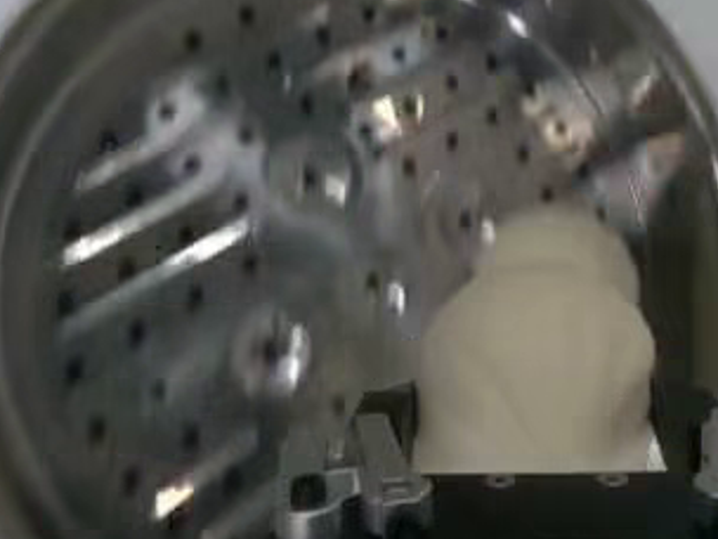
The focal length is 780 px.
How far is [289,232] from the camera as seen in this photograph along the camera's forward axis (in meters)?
0.336

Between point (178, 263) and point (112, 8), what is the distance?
10.0cm

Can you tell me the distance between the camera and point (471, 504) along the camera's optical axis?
15.8 cm

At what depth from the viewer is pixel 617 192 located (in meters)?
0.350

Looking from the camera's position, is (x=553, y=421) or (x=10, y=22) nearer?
(x=553, y=421)

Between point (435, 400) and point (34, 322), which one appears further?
point (34, 322)

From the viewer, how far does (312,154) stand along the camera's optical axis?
13.42 inches

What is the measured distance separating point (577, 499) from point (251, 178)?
0.217 meters

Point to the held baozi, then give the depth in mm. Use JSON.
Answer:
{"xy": [539, 329], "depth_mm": 230}

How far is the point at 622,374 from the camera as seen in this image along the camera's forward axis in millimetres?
227

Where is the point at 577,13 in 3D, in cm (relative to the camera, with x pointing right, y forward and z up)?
(9.4, 32.0, 11.1)

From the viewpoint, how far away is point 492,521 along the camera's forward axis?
15.2 cm

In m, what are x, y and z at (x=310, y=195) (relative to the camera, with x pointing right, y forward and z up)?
(-0.019, 0.339, 0.032)

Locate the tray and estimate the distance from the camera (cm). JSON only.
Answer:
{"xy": [166, 247], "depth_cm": 32.6}

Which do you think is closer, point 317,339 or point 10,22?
point 10,22

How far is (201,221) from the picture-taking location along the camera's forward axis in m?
0.329

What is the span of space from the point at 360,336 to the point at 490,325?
0.110 meters

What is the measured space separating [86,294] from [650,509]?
9.21 inches

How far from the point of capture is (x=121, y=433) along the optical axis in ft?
1.035
